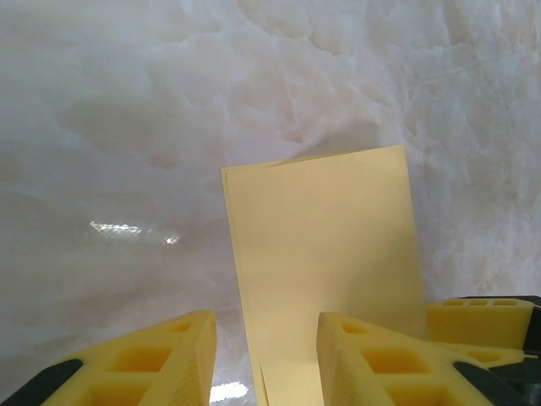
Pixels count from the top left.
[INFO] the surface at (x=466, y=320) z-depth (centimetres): 16
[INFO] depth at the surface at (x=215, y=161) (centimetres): 12
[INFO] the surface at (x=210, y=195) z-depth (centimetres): 12
